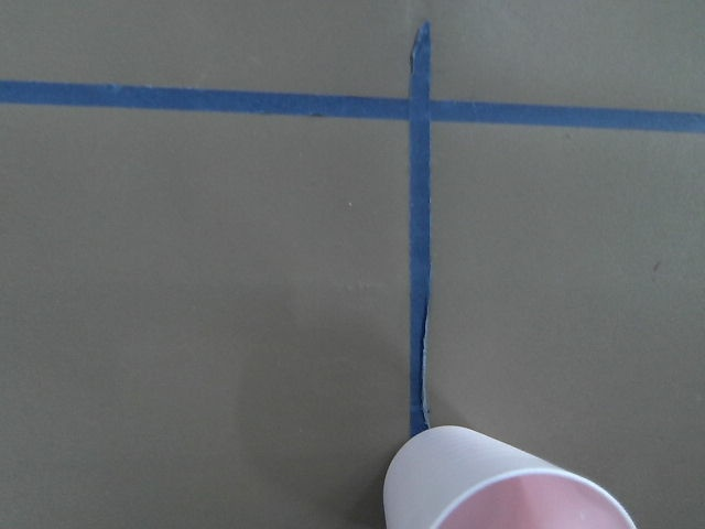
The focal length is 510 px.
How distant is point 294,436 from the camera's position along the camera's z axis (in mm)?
229

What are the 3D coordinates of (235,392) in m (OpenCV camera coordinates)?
(-0.052, 0.055, 0.227)

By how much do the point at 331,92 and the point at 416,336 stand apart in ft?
0.392

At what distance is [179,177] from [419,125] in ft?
0.368

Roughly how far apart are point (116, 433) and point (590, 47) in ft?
0.936

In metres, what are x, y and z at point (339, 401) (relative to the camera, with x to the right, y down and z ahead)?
(-0.006, 0.061, 0.232)

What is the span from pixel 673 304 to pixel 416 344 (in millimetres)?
131

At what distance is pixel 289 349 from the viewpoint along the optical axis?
230 millimetres

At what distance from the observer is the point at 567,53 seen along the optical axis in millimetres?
250

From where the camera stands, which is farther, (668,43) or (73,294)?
(668,43)

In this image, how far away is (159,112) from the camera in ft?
0.744

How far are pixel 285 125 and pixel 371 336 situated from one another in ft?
0.342

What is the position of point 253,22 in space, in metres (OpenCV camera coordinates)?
(-0.045, -0.111, 0.233)

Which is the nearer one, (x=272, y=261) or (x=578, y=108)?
(x=272, y=261)

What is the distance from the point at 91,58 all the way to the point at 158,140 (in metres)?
0.045

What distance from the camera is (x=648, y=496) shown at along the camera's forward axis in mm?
248

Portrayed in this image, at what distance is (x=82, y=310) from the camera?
220 mm

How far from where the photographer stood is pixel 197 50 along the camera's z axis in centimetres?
22.9

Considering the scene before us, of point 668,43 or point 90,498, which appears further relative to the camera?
point 668,43

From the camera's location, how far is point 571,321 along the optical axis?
246 mm

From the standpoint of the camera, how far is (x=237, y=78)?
9.10 inches
